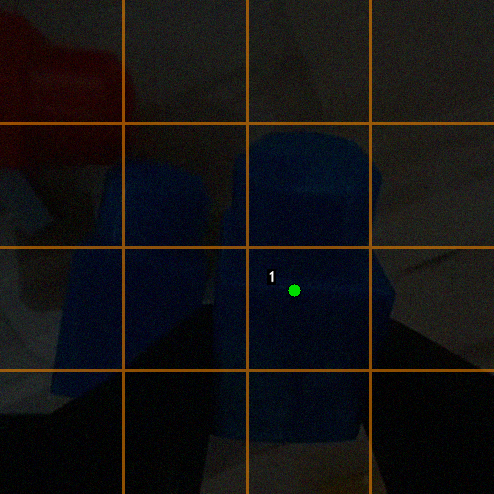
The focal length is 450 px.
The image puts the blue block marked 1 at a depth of 7.8 cm.
